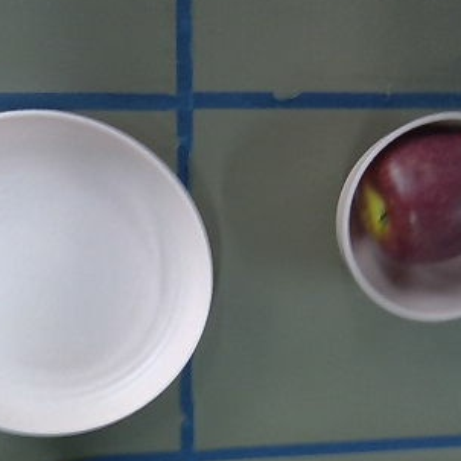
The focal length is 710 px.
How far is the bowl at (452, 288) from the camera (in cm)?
41.8
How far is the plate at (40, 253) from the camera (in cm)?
42.2
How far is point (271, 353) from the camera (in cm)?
47.4
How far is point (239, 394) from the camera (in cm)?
47.9
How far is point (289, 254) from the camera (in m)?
0.457
